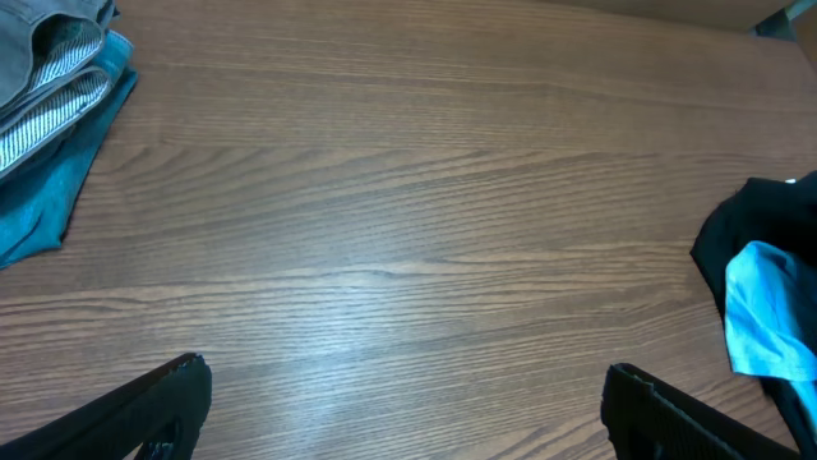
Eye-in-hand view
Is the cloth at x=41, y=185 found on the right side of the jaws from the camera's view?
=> no
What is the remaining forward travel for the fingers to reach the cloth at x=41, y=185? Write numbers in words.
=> twenty centimetres
